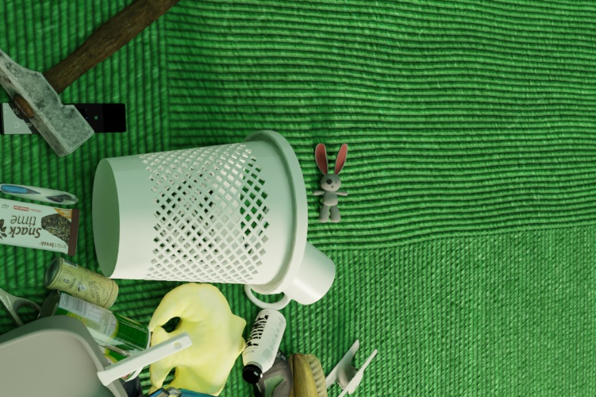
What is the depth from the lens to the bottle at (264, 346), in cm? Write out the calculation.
Opposite edges: (275, 309), (249, 382)
True span across the line of sight ≈ 10.0 cm
Span in pixels = sqrt((275 - 249)^2 + (382 - 309)^2) = 77 px
Focal length ≈ 730 px
Distance = focal length * true span / span in pixels = 730 * 10.0 / 77 = 94.8 cm
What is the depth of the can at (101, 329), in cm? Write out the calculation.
Opposite edges: (47, 297), (147, 347)
True span across the line of sight ≈ 12.7 cm
Span in pixels = sqrt((147 - 47)^2 + (347 - 297)^2) = 112 px
Distance = focal length * true span / span in pixels = 730 * 12.7 / 112 = 82.8 cm
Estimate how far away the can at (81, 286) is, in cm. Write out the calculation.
Opposite edges: (46, 269), (115, 300)
True span across the line of sight ≈ 8.8 cm
Span in pixels = sqrt((115 - 46)^2 + (300 - 269)^2) = 76 px
Distance = focal length * true span / span in pixels = 730 * 8.8 / 76 = 84.5 cm
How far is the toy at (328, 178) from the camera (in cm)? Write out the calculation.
Opposite edges: (323, 144), (322, 223)
True span across the line of sight ≈ 11.1 cm
Span in pixels = sqrt((323 - 322)^2 + (223 - 144)^2) = 79 px
Distance = focal length * true span / span in pixels = 730 * 11.1 / 79 = 102.6 cm
